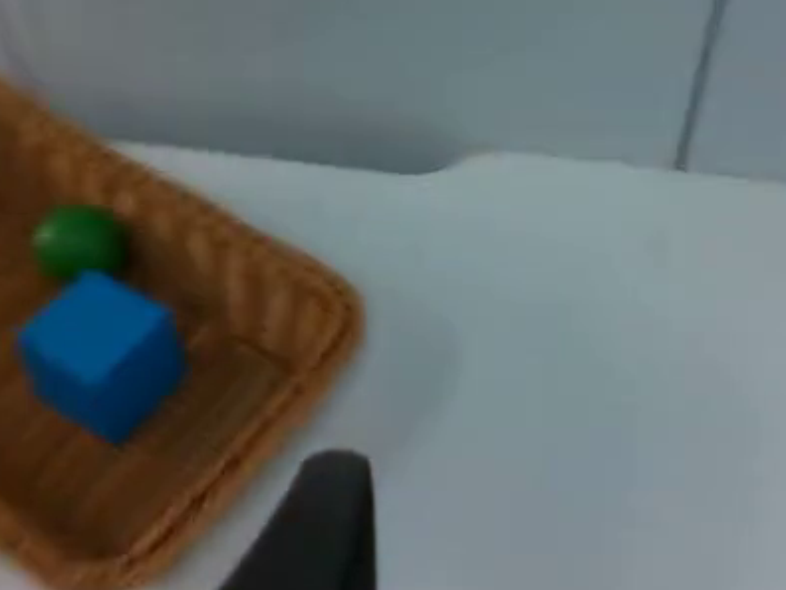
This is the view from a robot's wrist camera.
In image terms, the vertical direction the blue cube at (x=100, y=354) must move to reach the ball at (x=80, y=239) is up.
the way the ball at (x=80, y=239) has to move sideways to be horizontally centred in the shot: right.
